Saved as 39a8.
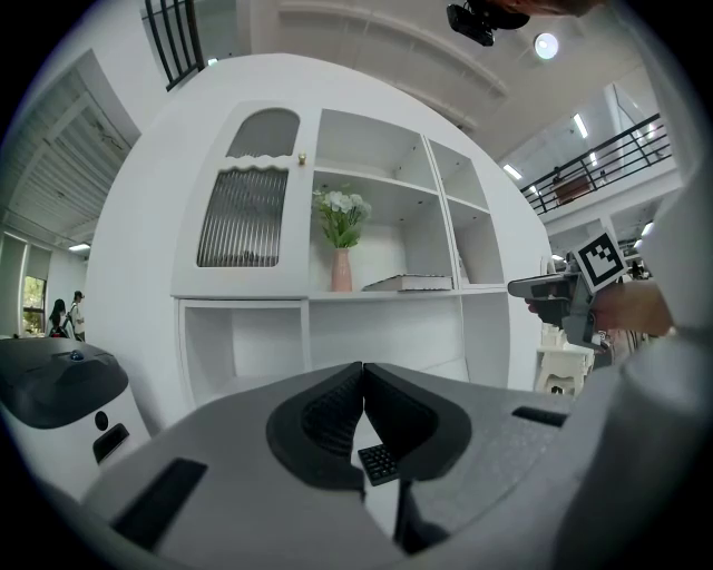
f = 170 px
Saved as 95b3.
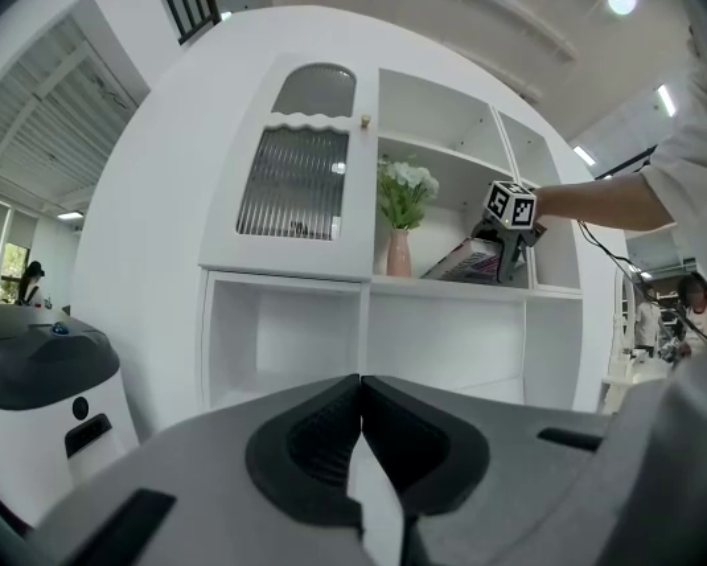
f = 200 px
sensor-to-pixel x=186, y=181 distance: 20.7 inches
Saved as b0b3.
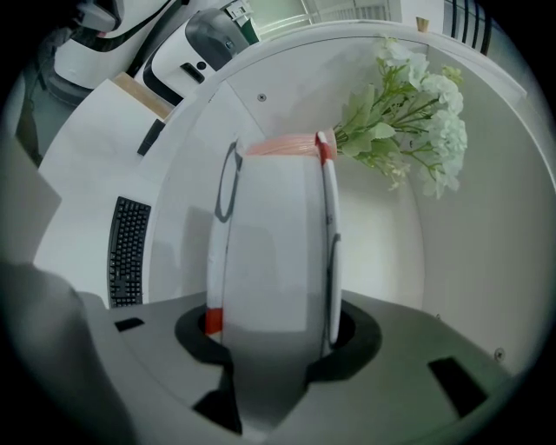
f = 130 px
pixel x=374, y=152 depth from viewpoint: 4.3 inches
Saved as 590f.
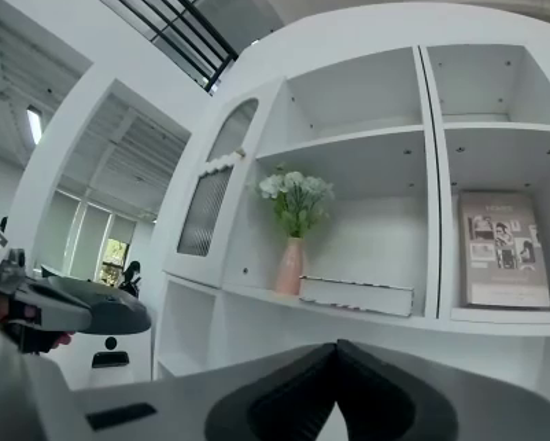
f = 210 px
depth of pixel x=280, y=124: 23.5 inches
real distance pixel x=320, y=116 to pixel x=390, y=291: 26.4 inches
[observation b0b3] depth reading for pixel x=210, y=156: 5.2 inches
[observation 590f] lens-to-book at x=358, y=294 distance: 9.7 inches
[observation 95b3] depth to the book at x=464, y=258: 14.6 inches
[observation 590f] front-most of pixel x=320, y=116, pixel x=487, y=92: Pixel x=487, y=92
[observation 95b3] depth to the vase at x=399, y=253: 17.7 inches
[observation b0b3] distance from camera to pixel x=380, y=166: 4.6 inches
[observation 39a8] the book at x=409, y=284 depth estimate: 14.9 inches
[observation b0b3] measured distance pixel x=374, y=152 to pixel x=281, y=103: 6.6 inches
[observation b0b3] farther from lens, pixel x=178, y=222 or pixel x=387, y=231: Pixel x=387, y=231
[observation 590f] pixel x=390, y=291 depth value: 8.7 inches
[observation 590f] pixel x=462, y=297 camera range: 10.5 inches
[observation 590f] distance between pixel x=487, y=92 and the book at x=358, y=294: 26.4 inches
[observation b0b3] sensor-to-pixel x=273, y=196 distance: 3.2 inches
